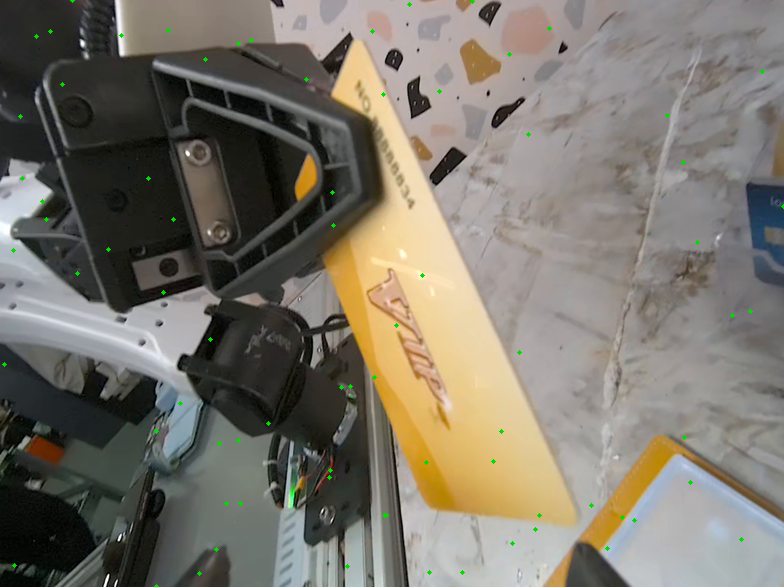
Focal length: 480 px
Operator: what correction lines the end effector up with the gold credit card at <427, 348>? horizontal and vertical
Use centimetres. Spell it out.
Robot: right: one centimetre and up: four centimetres
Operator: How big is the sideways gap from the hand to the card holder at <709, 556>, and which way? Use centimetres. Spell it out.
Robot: right: thirteen centimetres
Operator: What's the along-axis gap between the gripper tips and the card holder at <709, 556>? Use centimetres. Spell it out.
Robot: seven centimetres
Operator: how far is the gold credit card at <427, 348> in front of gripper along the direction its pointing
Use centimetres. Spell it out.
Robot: two centimetres
